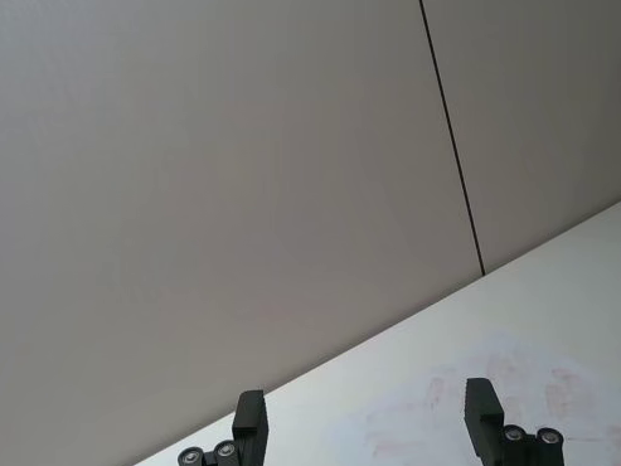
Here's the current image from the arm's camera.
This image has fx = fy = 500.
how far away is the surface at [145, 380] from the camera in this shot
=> It's about 46.1 centimeters away.
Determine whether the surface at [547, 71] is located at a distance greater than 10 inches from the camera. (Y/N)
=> Y.
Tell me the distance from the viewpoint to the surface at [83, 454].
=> 44.7 centimeters from the camera.
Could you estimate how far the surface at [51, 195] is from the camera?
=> Roughly 41.2 centimeters from the viewpoint.
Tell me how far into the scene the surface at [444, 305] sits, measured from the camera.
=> Estimated at 56.4 centimeters.
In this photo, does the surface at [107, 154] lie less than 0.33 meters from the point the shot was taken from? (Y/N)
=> N.
